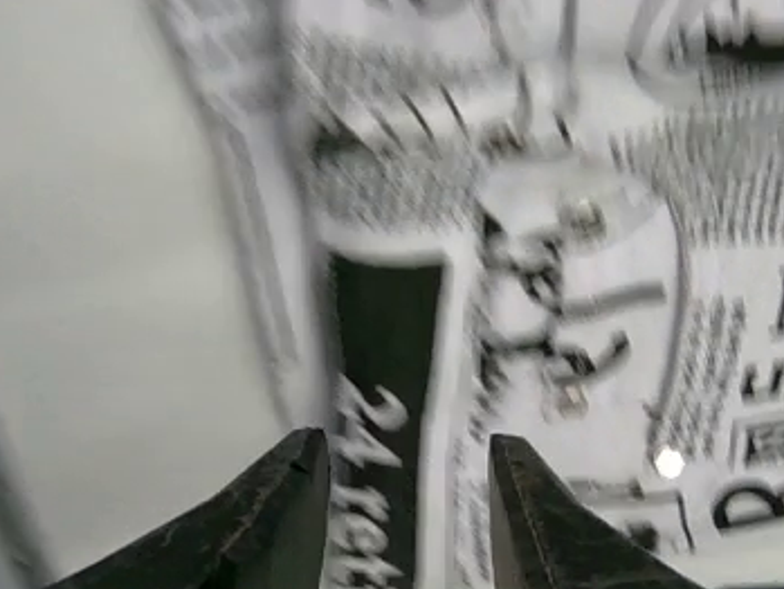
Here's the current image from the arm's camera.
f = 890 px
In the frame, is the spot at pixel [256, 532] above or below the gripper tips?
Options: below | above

below

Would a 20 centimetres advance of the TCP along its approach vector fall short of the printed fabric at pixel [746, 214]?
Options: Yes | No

No

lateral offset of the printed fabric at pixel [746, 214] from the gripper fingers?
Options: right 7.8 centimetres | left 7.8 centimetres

right 7.8 centimetres

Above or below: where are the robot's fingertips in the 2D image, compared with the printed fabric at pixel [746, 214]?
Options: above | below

below

